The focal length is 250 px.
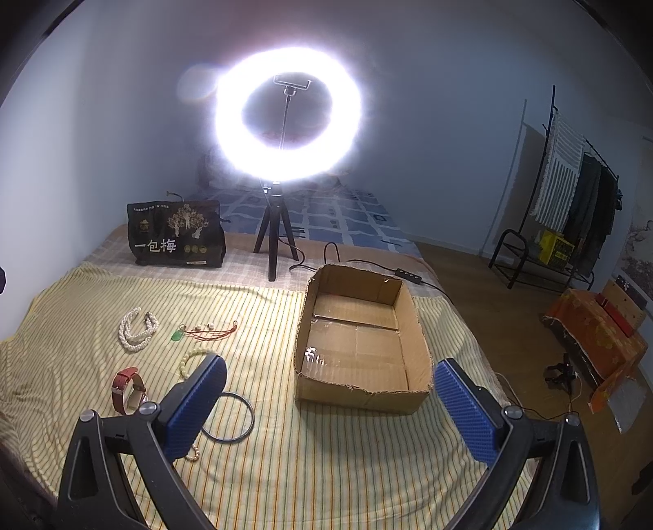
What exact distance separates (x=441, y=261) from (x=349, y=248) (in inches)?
49.37

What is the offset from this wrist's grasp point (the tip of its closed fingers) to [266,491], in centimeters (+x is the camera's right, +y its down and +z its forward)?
(-6.5, 18.0, 6.0)

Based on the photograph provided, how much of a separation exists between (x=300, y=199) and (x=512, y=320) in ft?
4.52

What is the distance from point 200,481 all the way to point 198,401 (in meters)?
0.21

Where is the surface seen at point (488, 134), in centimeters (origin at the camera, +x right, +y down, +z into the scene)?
(127.1, -118.1, 143.0)

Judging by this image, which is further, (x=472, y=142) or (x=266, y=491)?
(x=472, y=142)

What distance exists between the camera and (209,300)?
0.43 m

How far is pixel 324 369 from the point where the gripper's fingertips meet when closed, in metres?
0.23

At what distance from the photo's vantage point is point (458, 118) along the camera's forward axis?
54.82 inches

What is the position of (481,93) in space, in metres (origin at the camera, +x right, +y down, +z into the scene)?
(1.192, -1.475, 1.244)

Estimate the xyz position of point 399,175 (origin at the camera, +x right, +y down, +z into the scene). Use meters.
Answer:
(0.524, -0.794, 1.676)

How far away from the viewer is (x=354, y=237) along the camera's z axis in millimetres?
855

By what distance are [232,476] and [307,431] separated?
0.11 meters

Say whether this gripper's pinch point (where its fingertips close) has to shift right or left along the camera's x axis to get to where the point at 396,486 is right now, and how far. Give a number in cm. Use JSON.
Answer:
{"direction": "right", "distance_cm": 7.7}

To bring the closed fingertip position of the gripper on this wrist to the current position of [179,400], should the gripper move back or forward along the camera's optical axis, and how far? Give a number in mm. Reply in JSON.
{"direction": "back", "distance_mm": 61}

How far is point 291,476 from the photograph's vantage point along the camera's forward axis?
0.685 ft

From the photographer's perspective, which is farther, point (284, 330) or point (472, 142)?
point (472, 142)

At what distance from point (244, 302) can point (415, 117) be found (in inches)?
68.86

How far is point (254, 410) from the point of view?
273 millimetres

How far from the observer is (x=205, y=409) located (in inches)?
3.16

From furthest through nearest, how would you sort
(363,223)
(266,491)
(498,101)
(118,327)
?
(498,101), (363,223), (118,327), (266,491)

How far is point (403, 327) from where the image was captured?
0.42 meters

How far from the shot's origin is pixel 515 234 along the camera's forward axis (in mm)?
1491

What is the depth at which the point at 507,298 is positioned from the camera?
1.40 meters

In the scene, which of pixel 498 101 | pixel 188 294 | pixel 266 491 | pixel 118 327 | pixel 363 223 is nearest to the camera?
pixel 266 491

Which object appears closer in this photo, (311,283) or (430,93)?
(311,283)

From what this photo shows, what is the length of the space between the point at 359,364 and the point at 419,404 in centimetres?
11.3
